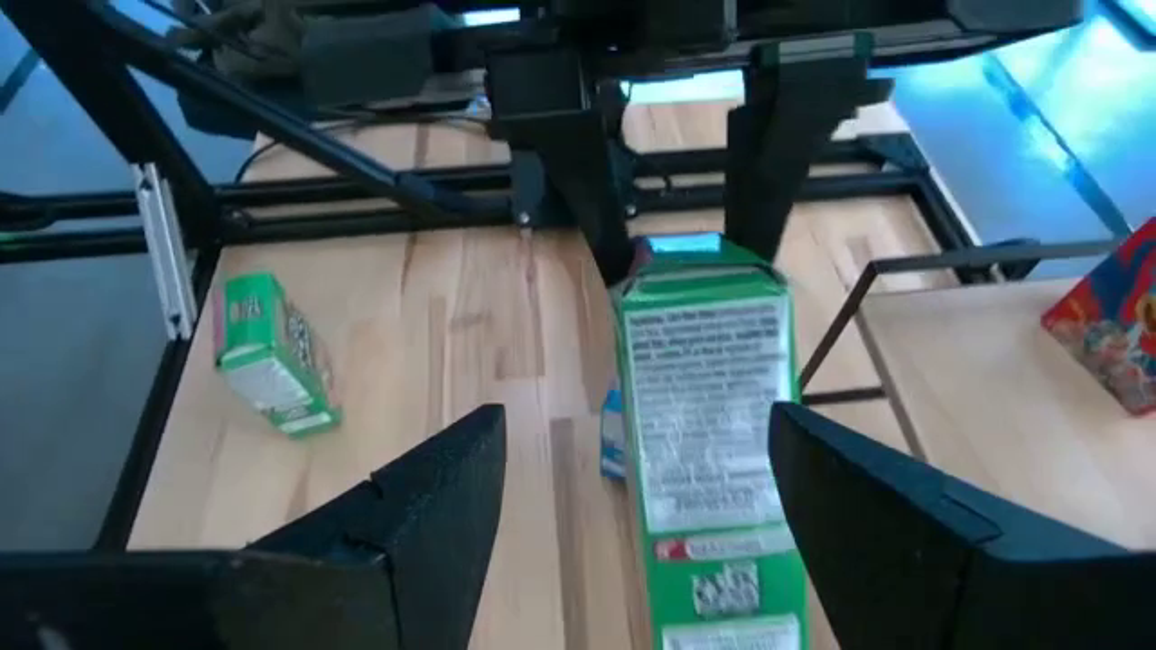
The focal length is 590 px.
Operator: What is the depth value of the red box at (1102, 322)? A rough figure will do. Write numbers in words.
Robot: thirty-two centimetres
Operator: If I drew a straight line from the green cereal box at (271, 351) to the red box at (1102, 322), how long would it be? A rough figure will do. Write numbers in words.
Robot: fifty centimetres
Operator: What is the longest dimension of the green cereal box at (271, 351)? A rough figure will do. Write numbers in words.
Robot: thirteen centimetres
